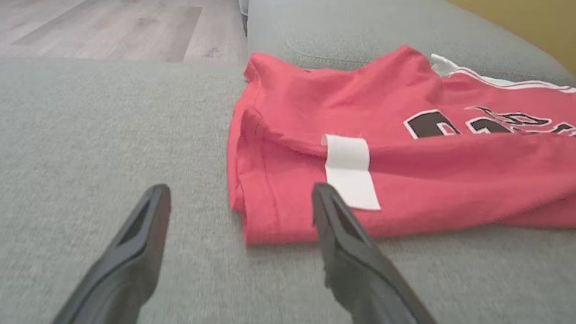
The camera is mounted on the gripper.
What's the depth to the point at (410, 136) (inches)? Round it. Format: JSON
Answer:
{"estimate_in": 11}
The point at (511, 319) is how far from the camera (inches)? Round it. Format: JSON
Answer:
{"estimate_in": 7}
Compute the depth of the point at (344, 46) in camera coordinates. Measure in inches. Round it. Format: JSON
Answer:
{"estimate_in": 24}
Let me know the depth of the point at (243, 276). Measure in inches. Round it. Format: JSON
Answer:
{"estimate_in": 7}
